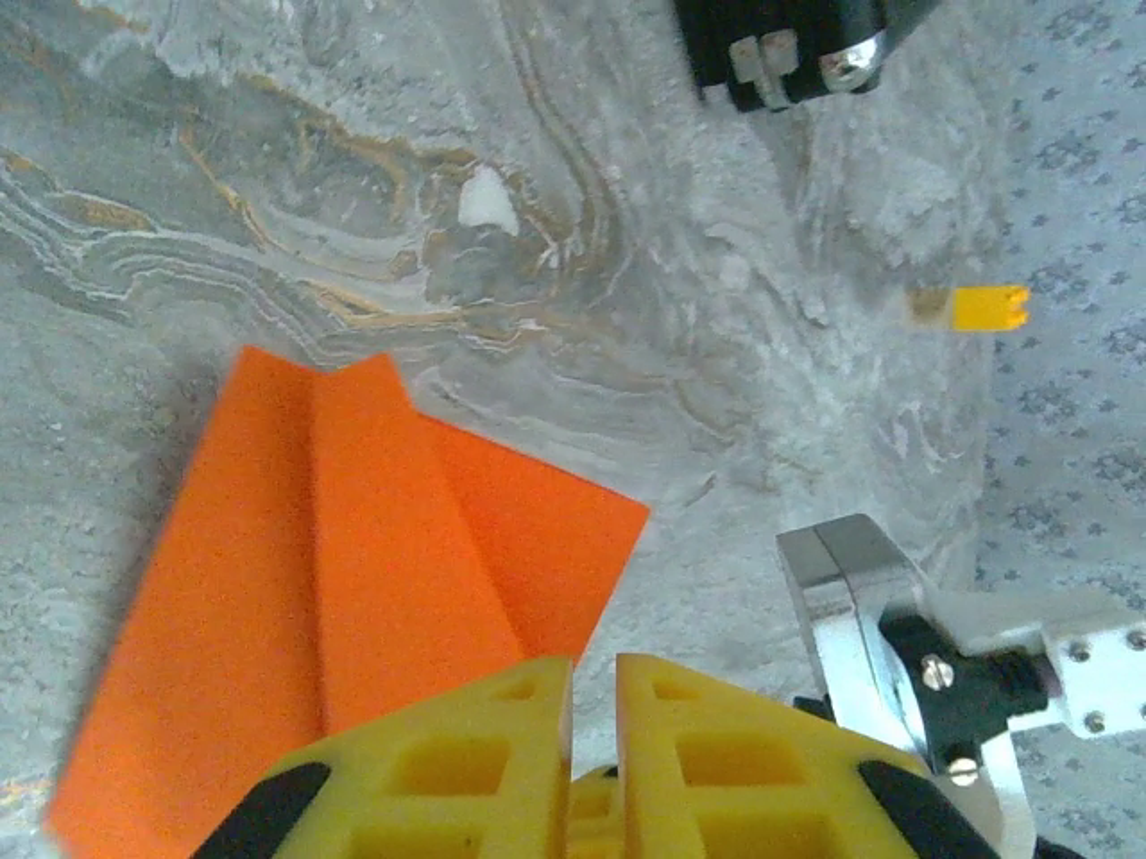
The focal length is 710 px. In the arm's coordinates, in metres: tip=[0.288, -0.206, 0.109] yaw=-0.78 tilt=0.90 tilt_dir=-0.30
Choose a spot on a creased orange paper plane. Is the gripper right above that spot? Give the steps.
Creased orange paper plane: at (360, 559)
Going straight down, the gripper lands at: (333, 589)
Error right in the picture ≈ 0.004 m
Error up in the picture ≈ 0.006 m
Picture right, in the arm's axes = (cos(yaw), sin(yaw)) = (cos(-0.78), sin(-0.78)) = (0.711, -0.703)
Picture up, in the arm's axes = (-sin(yaw), cos(yaw)) = (0.703, 0.711)
Move = error right · picture right + error up · picture up = 0.004 · (0.711, -0.703) + 0.006 · (0.703, 0.711) = (0.007, 0.001) m
New position = tip + move = (0.288, -0.206) + (0.007, 0.001) = (0.295, -0.205) m
Length of the move = √(0.007² + 0.001²) = 0.007 m
Lined up (within 0.02 m)? 0.007 < 0.02, so yes
